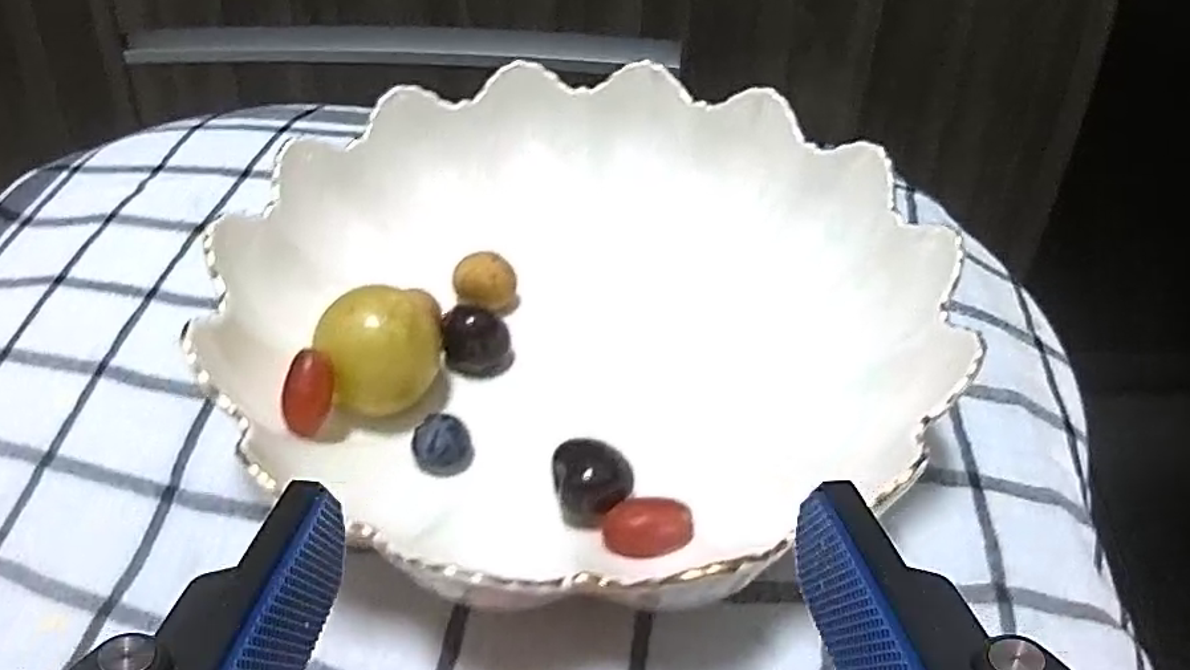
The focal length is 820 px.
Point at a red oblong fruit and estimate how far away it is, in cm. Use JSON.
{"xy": [642, 527], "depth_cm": 24.6}
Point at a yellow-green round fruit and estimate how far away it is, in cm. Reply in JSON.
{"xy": [377, 336], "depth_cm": 28.0}
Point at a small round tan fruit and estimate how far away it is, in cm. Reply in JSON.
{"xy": [480, 275], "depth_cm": 33.9}
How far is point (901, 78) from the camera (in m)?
0.718
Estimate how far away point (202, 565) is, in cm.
25.2
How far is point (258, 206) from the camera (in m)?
0.416
